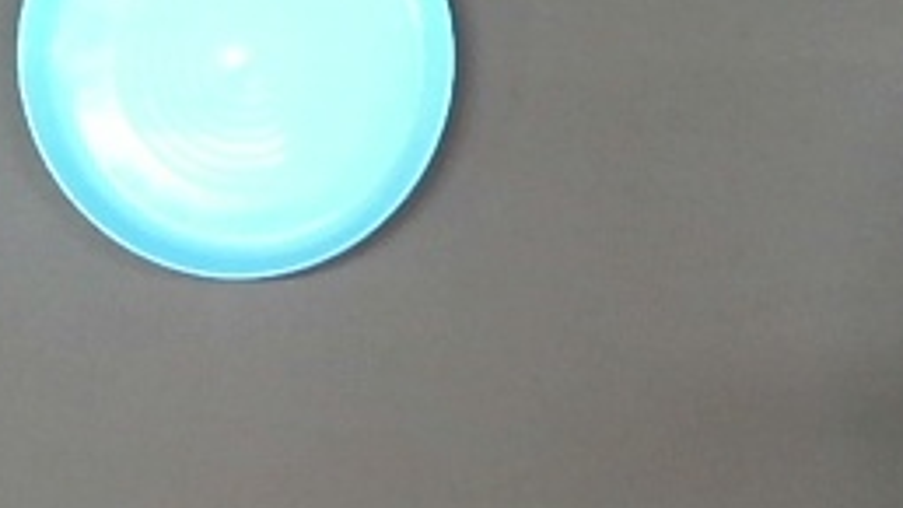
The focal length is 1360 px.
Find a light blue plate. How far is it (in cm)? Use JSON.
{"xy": [236, 15], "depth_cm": 58.6}
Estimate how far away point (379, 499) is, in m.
0.611
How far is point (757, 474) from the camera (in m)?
0.610
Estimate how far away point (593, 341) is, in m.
0.604
